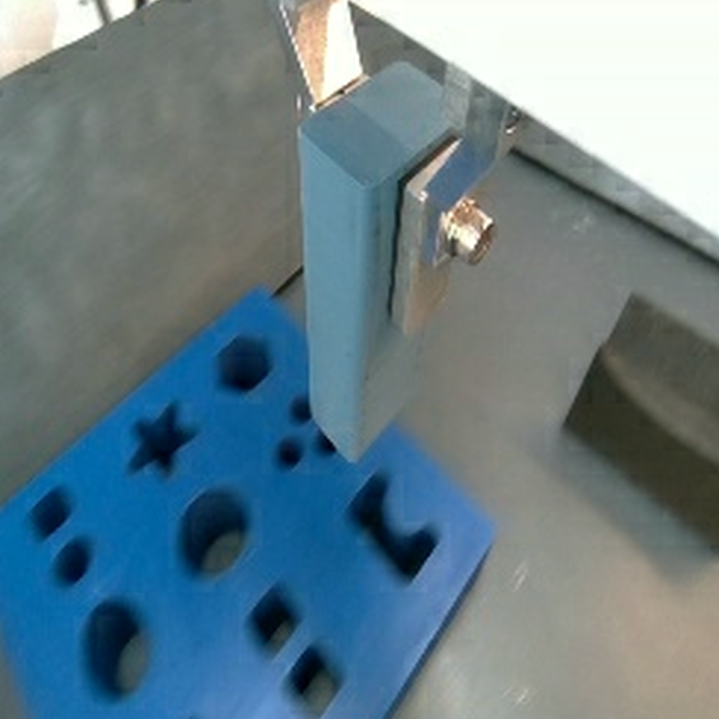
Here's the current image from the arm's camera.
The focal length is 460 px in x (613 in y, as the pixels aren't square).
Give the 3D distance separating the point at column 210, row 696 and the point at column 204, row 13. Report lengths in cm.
39.8 centimetres.
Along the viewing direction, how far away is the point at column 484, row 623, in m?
0.298 metres.
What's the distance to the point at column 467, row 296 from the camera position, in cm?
43.8 centimetres.
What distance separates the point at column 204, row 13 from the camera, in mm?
397 millimetres.
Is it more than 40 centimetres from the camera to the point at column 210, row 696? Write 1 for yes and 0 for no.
0
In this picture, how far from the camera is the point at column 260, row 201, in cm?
42.4 centimetres.
